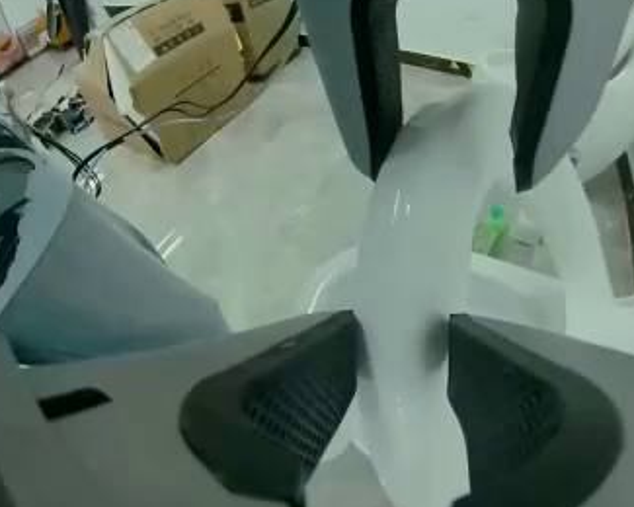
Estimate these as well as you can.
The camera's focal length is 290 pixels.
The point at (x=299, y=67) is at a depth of 185 cm.
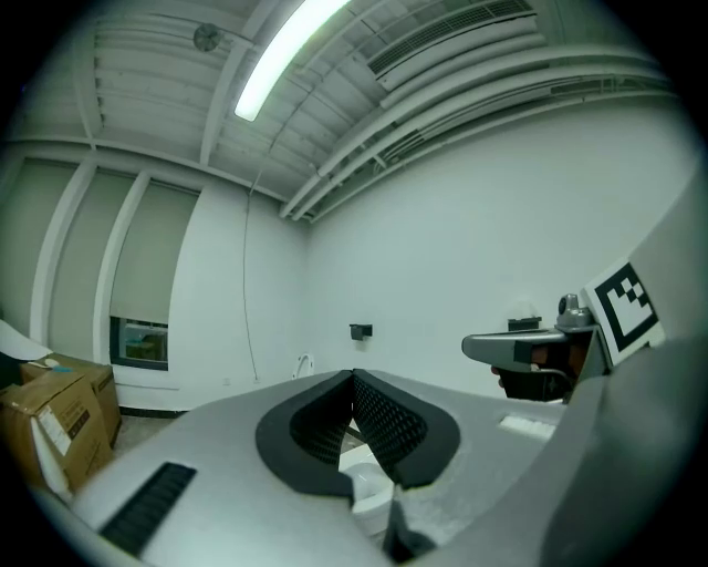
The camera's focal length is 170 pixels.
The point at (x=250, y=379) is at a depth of 165 cm.
